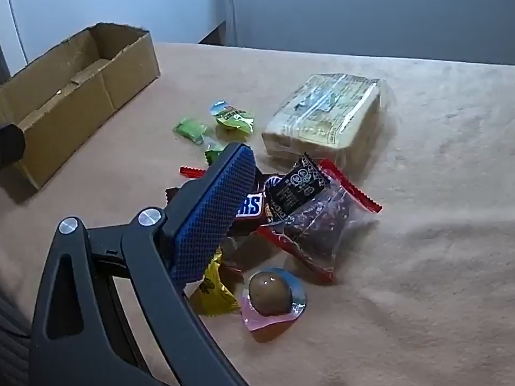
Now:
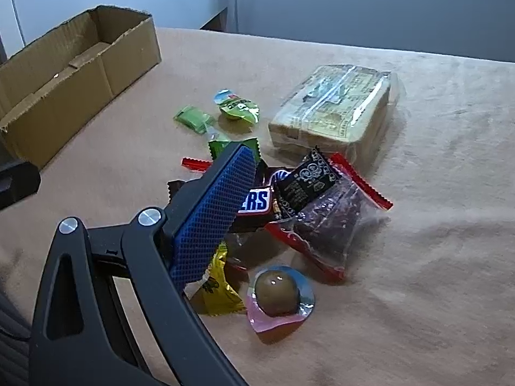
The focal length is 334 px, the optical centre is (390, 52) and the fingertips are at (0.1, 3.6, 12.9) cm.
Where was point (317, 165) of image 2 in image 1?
[307, 171]
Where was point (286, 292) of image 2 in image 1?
[278, 293]
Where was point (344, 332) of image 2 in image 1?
[335, 331]
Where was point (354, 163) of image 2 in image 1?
[344, 168]
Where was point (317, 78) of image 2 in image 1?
[309, 87]
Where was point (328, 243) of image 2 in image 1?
[317, 245]
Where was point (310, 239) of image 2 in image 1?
[299, 241]
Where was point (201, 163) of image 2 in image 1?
[198, 172]
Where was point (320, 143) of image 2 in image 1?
[310, 149]
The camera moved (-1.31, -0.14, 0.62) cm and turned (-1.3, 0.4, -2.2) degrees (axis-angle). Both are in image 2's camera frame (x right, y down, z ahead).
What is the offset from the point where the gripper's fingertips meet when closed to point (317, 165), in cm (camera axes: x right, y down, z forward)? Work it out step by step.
Match in image 1: (307, 171)
Lens distortion: too large to triangulate
Depth by eye ≈ 21.4 cm
Right of the camera ≈ -4.9 cm
Down from the camera ≈ 7.7 cm
Offset = (right, down, depth) - fingertips = (-4.9, 7.7, 21.4) - (0.1, 3.6, 12.9) = (-5.0, 4.1, 8.5) cm
Between the fingers? no
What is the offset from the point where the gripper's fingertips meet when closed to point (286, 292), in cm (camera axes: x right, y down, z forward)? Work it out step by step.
Match in image 1: (278, 293)
Lens distortion: too large to triangulate
Depth by eye ≈ 14.9 cm
Right of the camera ≈ -6.0 cm
Down from the camera ≈ 13.9 cm
Offset = (right, down, depth) - fingertips = (-6.0, 13.9, 14.9) - (0.1, 3.6, 12.9) = (-6.1, 10.3, 2.0) cm
Between the fingers? no
